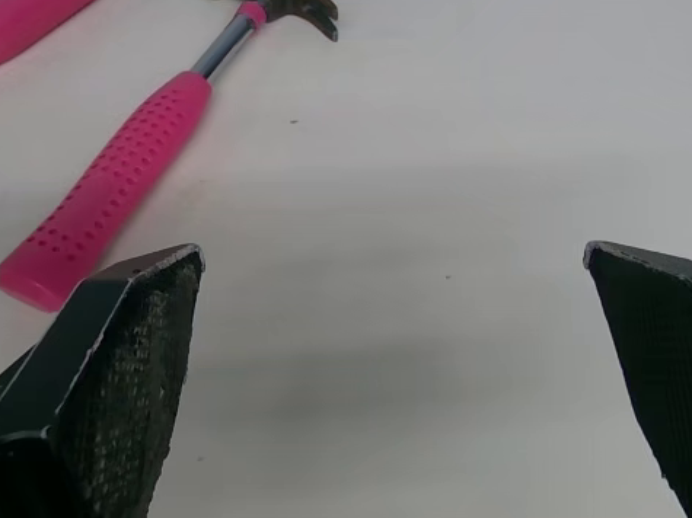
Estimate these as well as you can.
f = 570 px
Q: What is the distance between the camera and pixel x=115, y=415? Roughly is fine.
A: 65mm.
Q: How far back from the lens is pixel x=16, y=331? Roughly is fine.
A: 164mm.
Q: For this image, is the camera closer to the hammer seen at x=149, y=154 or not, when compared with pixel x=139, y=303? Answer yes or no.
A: No.
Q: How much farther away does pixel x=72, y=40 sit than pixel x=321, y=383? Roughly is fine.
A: 89mm.
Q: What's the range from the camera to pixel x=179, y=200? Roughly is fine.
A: 189mm.
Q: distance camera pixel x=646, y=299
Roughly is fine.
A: 84mm.
